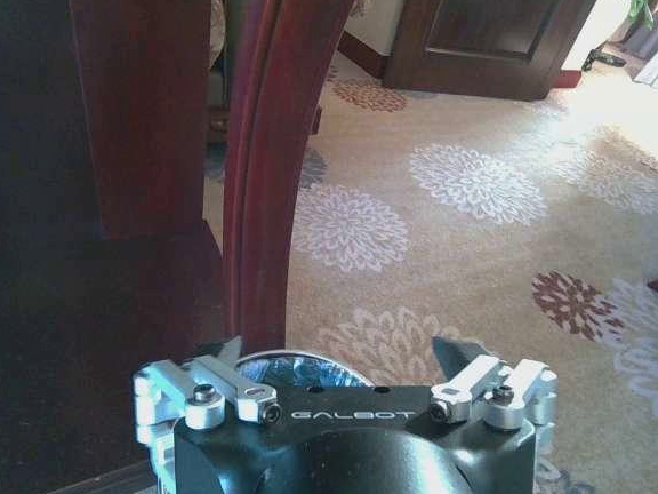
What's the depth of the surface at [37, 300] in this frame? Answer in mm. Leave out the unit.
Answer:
669
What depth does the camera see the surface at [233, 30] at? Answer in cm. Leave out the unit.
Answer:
93.6
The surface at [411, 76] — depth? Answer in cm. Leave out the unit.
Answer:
185.3
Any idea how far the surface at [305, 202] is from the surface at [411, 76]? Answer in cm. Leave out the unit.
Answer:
103.5
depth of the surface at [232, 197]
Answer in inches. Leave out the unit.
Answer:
16.9
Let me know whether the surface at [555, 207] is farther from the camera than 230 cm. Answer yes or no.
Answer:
no
